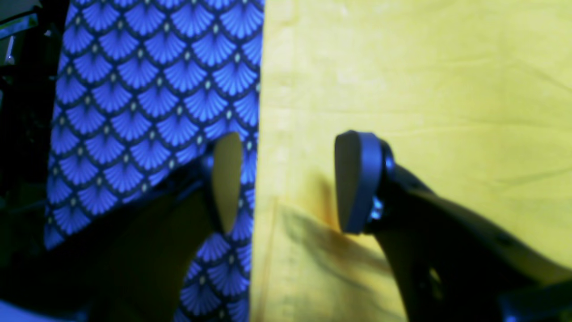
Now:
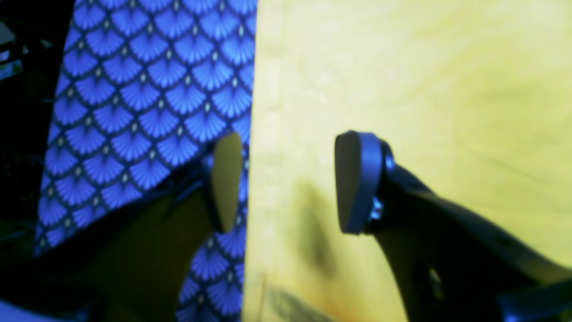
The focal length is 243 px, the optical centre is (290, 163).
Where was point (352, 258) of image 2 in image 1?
hidden
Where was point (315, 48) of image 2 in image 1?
out of view
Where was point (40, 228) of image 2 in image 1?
[47, 206]
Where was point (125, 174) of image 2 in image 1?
[126, 154]
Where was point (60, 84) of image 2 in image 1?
[61, 62]
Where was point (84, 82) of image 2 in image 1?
[81, 60]
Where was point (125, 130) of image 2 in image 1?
[125, 110]
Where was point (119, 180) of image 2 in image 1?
[121, 160]
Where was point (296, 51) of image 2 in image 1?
out of view
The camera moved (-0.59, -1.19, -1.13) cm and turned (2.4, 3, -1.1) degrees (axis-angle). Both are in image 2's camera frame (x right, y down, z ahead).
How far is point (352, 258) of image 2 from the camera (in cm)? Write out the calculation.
In image 1: hidden, so can't triangulate
Estimated depth ≈ 16.2 cm
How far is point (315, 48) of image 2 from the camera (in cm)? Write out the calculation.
In image 1: out of view, so can't triangulate
Estimated depth ≈ 18.0 cm
